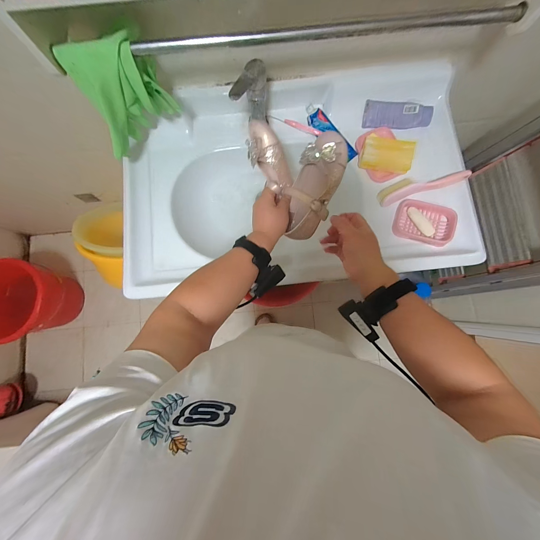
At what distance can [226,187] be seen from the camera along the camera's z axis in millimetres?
677

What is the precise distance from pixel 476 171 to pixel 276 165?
77.9 cm

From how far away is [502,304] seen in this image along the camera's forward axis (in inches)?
35.59

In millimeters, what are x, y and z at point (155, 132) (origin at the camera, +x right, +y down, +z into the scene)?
(-277, -334, 602)

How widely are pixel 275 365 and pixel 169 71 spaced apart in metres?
0.641

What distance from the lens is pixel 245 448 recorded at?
16.4cm

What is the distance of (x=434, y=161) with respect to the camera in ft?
2.058

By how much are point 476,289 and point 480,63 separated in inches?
27.17

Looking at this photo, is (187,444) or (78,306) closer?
(187,444)

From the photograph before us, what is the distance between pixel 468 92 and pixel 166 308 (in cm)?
109.9

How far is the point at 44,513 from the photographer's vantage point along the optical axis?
123mm

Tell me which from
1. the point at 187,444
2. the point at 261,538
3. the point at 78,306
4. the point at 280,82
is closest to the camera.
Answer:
the point at 261,538

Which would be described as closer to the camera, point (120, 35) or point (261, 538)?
point (261, 538)

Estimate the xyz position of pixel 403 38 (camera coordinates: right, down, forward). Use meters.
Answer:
(0.286, -0.497, 0.532)

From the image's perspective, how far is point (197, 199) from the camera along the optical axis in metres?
0.630

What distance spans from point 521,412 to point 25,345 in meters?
1.870

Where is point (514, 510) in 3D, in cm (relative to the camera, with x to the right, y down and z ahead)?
(15.1, 14.9, 15.3)

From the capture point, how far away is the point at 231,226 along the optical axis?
700 mm

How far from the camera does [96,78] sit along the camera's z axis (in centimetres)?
40.4

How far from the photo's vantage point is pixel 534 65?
665 millimetres

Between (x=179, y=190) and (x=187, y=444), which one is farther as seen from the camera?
(x=179, y=190)

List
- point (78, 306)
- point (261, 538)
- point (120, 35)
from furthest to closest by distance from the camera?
point (78, 306)
point (120, 35)
point (261, 538)

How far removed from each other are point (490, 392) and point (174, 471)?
30.5cm
